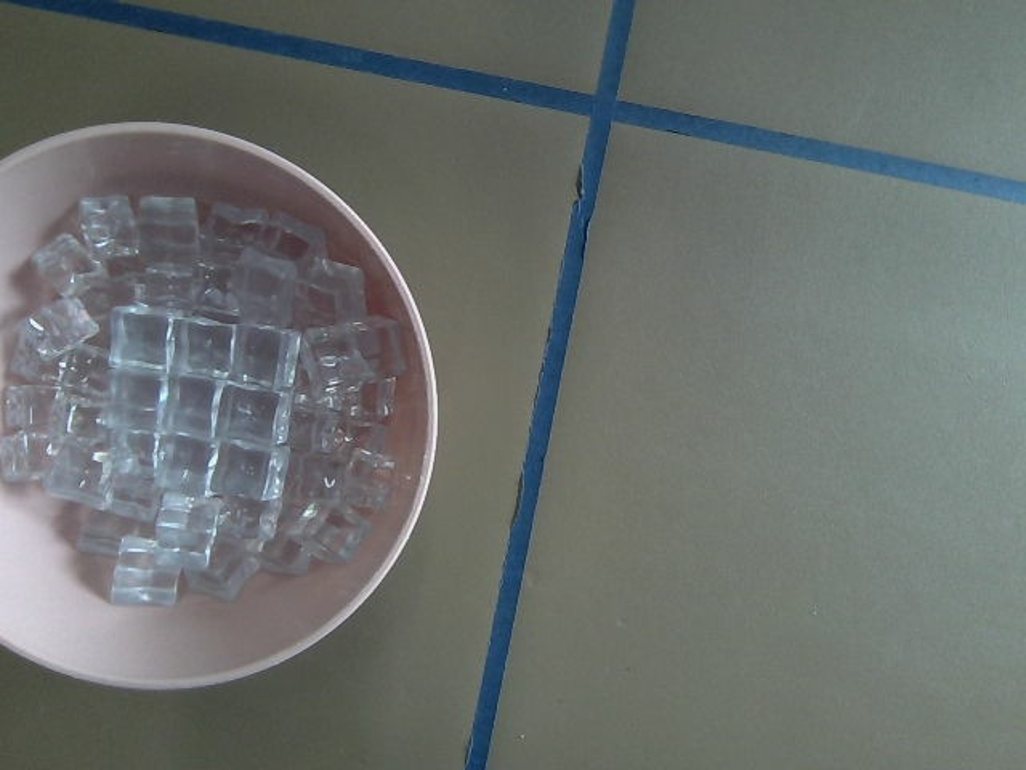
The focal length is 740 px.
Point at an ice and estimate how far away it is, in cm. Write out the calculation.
Location: (61, 263)
Opposite edges: (50, 285), (84, 249)
Apparent size = √((84 − 50)² + (285 − 249)²) = 50 px
Real size ≈ 2.1 cm
Distance from the camera = focal length × real size ÷ apparent size = 740 × 2.1 ÷ 50 = 31.1 cm
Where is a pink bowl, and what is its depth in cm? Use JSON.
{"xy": [58, 621], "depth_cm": 28.5}
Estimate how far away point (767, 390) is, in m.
0.36
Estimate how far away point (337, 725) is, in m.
0.37
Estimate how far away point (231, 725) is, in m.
0.37
